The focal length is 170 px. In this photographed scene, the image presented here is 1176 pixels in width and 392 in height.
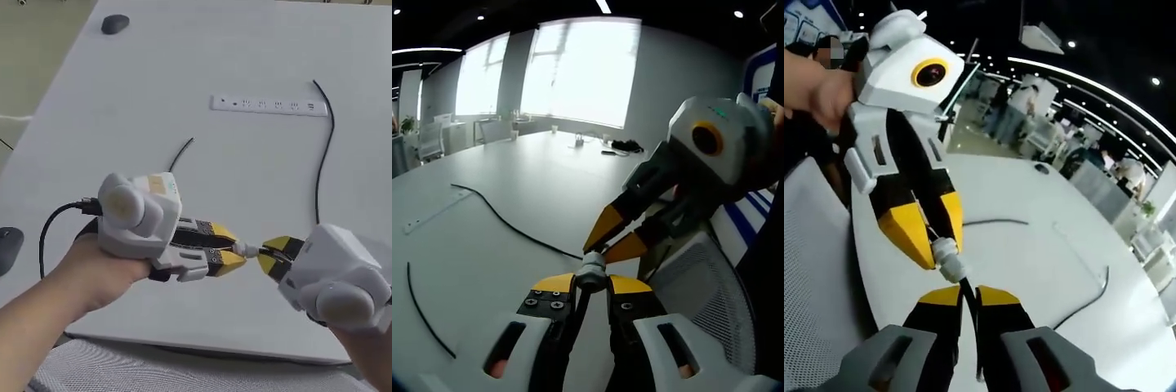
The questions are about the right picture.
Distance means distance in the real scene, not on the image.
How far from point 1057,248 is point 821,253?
1.900 ft

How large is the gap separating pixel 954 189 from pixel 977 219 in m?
0.316

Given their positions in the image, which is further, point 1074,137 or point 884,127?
point 1074,137

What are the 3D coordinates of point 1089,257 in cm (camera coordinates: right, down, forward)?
(40.4, 21.7, 51.1)

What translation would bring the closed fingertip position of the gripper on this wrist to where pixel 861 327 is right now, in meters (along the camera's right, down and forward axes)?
(-0.167, 0.136, 0.035)

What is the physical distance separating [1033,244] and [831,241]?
0.478 meters

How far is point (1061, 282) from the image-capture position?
37.7 centimetres

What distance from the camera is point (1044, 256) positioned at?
0.431 m

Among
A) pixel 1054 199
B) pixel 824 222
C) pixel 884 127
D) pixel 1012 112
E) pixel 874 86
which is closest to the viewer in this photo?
pixel 874 86

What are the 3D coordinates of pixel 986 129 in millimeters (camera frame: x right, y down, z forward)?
(194, -1618, 4048)

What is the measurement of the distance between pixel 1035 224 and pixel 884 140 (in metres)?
0.514

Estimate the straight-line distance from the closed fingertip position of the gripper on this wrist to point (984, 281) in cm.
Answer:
21.7

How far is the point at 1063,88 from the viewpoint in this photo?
399.1cm

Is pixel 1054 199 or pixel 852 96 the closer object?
pixel 852 96

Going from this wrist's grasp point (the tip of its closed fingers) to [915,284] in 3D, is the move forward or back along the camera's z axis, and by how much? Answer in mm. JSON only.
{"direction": "forward", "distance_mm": 132}

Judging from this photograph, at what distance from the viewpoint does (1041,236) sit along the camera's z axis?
499 mm

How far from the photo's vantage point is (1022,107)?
3.134 m

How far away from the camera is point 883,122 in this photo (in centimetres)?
10.4

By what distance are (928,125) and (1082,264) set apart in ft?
1.899

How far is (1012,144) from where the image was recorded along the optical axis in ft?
11.931

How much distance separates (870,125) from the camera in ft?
0.308

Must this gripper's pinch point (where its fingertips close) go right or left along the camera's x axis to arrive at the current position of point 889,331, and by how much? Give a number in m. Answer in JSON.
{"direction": "left", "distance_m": 0.025}

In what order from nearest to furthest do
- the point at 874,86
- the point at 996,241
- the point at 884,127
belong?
the point at 874,86
the point at 884,127
the point at 996,241

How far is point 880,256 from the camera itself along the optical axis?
0.265 m

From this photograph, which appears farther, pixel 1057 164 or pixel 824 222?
pixel 1057 164

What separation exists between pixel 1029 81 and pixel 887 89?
4.953 meters

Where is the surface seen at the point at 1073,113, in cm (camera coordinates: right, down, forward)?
(205.7, -179.0, 303.6)
